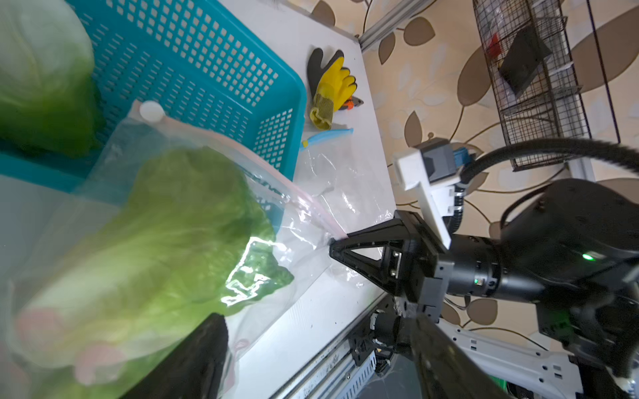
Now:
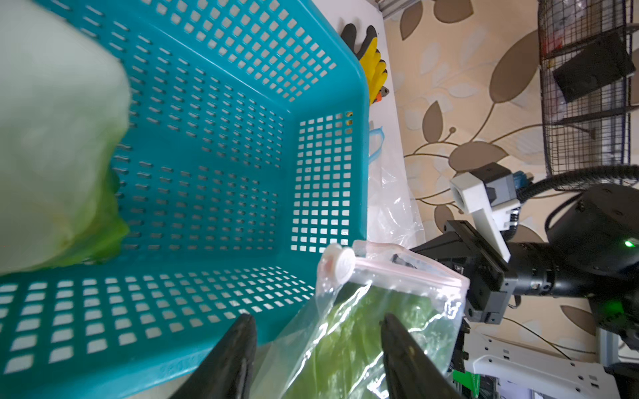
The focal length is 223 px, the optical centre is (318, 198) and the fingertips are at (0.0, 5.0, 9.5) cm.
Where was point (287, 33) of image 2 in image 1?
[229, 45]
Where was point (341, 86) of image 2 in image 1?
[285, 89]
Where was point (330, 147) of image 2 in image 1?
[275, 135]
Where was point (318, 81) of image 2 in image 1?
[269, 88]
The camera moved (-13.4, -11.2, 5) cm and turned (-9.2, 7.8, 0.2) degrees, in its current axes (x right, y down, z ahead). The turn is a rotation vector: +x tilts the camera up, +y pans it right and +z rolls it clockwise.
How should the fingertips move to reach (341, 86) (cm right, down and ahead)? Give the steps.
Match in image 1: (285, 89)
Lens distortion: small
With the camera's turn undone = (285, 89) rotated by (9.2, -7.8, -0.2) degrees = (247, 36)
Parallax in x = 247 - 341 = -94 px
Pixels from centre = 247 - 318 = -71 px
Depth = (focal length × move right - pixels from centre × move ahead) / parallax = (223 × (-13.4) - (-71) × 5) / (-94) = (-2988.2 - (-355)) / (-94) = -2633.2 / (-94) = 28.0 cm
Right of the camera ≈ 2.9 cm
Down from the camera ≈ -13.3 cm
Offset = (right, down, depth) - fingertips = (2.9, -13.3, 28.0) - (0.0, 5.0, 9.5) = (2.9, -18.3, 18.5) cm
Would the fingertips close on that exact spot? no
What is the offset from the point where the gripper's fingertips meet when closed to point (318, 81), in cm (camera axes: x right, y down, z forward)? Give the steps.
Match in image 1: (269, 88)
Lens distortion: small
With the camera's turn undone = (269, 88) rotated by (9.2, -7.8, -0.2) degrees = (228, 33)
Parallax in x = 228 - 318 = -90 px
Pixels from centre = 228 - 318 = -90 px
Depth = (focal length × move right - pixels from centre × move ahead) / parallax = (223 × (-13.4) - (-90) × 5) / (-90) = (-2988.2 - (-450)) / (-90) = -2538.2 / (-90) = 28.2 cm
Right of the camera ≈ 0.0 cm
Down from the camera ≈ -13.9 cm
Offset = (right, down, depth) - fingertips = (0.0, -13.9, 28.2) - (0.0, 5.0, 9.5) = (0.0, -18.9, 18.7) cm
Would the fingertips close on that exact spot? no
